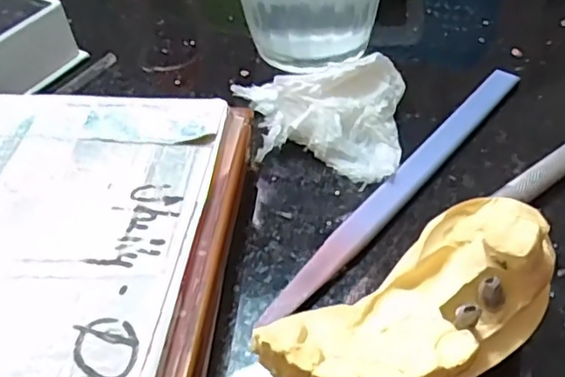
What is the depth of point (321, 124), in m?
0.183
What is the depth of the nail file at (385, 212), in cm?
18.2
